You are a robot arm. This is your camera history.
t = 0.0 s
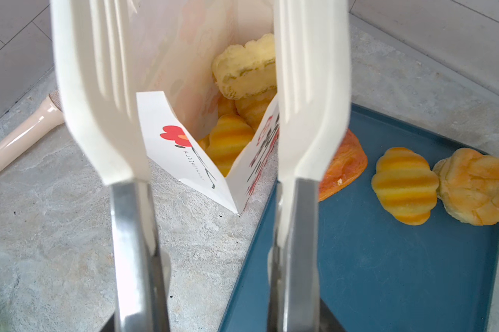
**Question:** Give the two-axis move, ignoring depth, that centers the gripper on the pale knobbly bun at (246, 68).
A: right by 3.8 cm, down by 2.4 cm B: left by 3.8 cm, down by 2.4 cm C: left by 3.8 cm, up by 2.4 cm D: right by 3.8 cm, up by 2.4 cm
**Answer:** D: right by 3.8 cm, up by 2.4 cm

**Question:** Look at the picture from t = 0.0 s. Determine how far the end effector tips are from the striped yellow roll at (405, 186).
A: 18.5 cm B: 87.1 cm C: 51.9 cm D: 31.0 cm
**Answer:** D: 31.0 cm

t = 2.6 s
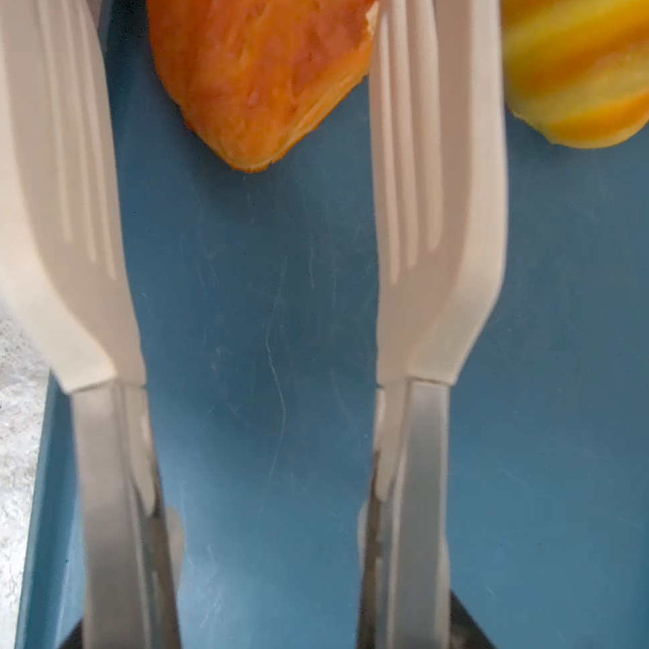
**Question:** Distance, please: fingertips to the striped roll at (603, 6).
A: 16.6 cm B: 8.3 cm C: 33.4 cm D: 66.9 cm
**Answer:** A: 16.6 cm

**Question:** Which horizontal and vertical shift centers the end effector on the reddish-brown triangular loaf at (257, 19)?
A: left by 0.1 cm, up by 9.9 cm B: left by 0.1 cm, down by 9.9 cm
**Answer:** A: left by 0.1 cm, up by 9.9 cm

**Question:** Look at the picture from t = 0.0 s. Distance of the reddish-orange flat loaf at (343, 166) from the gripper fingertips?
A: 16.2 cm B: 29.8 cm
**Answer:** B: 29.8 cm

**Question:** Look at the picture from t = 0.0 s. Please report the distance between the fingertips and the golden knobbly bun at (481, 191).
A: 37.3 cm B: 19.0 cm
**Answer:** A: 37.3 cm

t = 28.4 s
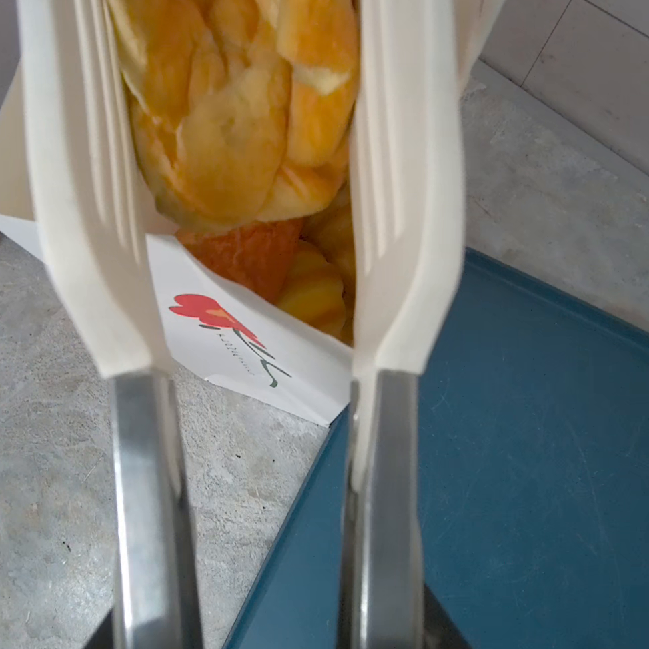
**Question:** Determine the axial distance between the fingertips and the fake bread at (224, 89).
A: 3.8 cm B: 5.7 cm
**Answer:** A: 3.8 cm

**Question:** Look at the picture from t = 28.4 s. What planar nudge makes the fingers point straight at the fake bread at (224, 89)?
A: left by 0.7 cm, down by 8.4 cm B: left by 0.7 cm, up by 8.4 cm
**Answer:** B: left by 0.7 cm, up by 8.4 cm

